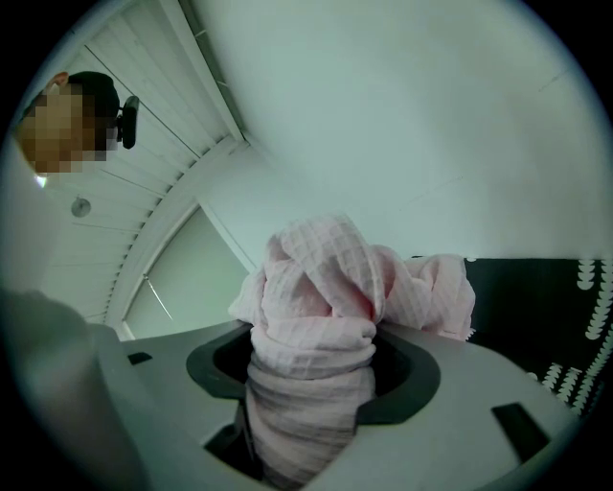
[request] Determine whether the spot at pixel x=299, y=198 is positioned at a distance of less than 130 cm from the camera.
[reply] No.
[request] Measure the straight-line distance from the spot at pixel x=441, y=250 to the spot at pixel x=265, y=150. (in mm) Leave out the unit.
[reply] 1855
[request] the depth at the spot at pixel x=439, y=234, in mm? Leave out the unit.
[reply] 441
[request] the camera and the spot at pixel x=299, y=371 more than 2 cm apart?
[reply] Yes.
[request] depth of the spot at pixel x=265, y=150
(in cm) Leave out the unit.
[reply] 148.3
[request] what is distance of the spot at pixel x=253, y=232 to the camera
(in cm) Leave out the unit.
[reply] 157.9
